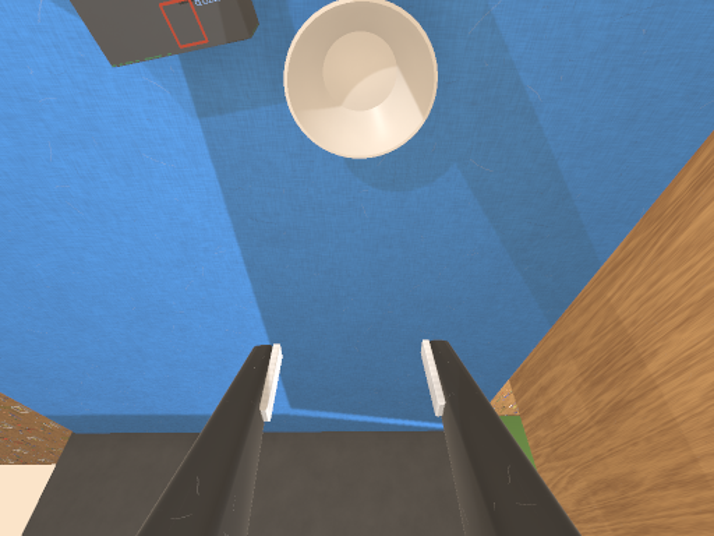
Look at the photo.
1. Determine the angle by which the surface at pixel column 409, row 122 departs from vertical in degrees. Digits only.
36
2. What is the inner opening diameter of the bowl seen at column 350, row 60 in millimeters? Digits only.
109
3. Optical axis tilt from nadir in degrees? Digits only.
49
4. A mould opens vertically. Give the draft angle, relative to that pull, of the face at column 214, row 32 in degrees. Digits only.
90
